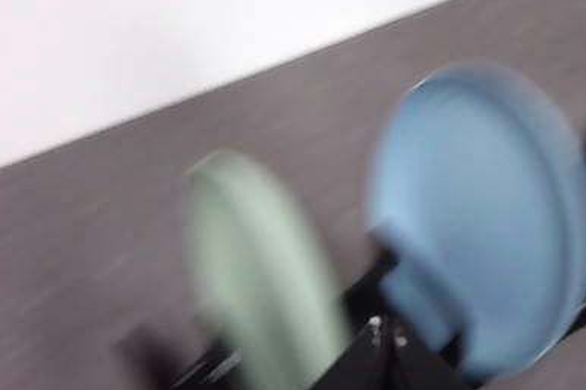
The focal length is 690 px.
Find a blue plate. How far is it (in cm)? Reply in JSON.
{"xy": [483, 198], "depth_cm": 46.6}
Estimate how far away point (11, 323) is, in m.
0.56
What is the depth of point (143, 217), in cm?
63.5
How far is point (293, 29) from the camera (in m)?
0.79
